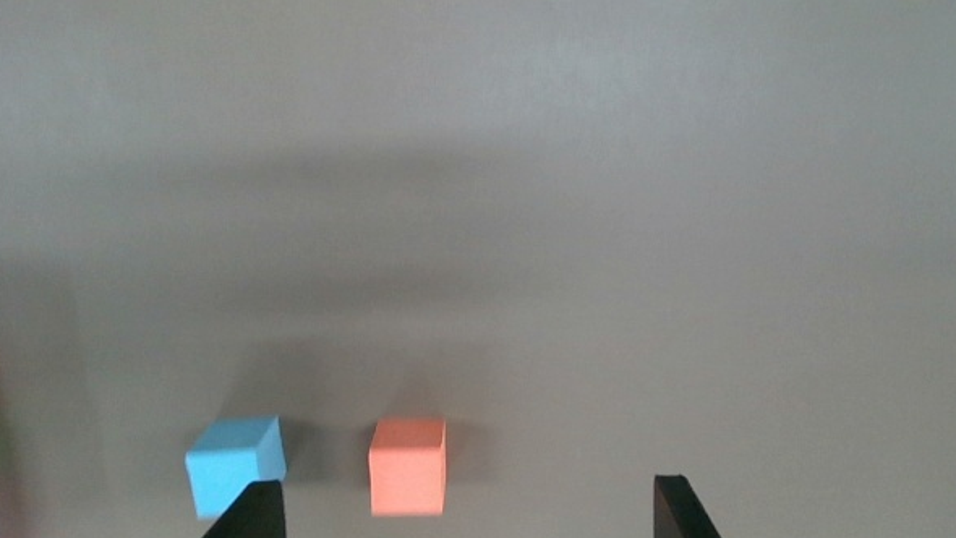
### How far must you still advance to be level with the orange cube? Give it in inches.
14 inches

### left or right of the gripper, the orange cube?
left

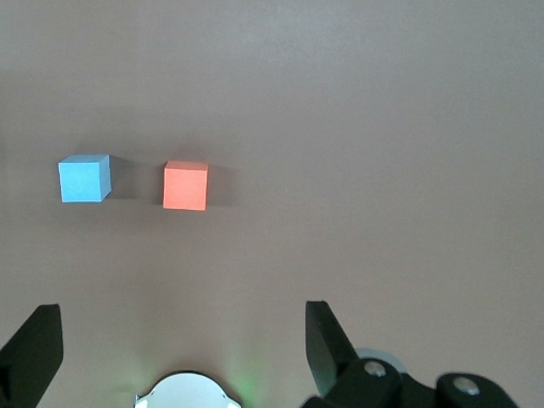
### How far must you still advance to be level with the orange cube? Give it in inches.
17 inches

